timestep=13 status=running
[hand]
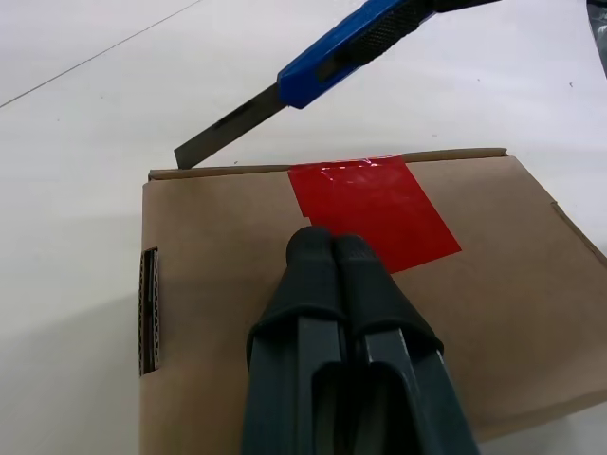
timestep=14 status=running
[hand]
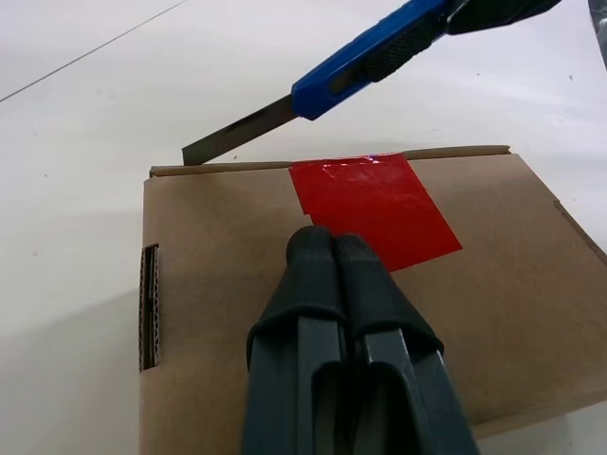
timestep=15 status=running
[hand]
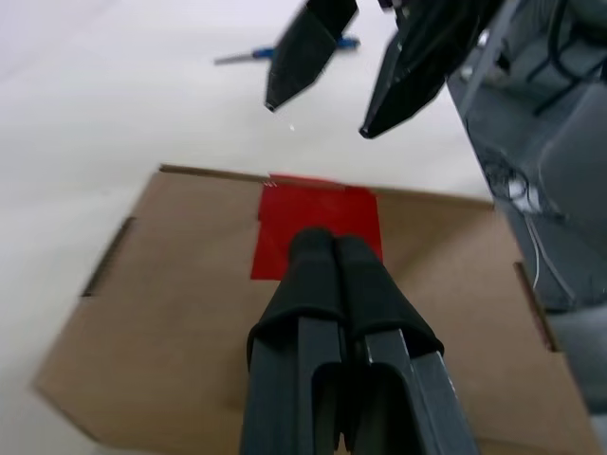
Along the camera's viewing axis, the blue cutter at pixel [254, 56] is 36.3 cm out.
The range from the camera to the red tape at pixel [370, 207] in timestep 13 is 13.0 cm.
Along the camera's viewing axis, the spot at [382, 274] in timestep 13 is 7.8 cm out.
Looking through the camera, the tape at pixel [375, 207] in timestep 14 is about 12.8 cm away.
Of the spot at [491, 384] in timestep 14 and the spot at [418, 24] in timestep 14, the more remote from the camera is the spot at [418, 24] in timestep 14.
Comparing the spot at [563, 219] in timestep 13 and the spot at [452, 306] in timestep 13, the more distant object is the spot at [563, 219] in timestep 13.
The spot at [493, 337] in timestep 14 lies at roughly 10.0 cm from the camera.
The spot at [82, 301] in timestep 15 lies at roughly 10.8 cm from the camera.
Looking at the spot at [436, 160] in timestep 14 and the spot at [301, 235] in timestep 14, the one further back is the spot at [436, 160] in timestep 14.
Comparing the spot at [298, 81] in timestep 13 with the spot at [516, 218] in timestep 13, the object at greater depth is the spot at [516, 218] in timestep 13.
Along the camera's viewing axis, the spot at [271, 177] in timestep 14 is 13.1 cm out.
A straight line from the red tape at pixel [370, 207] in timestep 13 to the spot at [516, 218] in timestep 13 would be 5.6 cm long.
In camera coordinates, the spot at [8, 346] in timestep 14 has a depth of 13.9 cm.
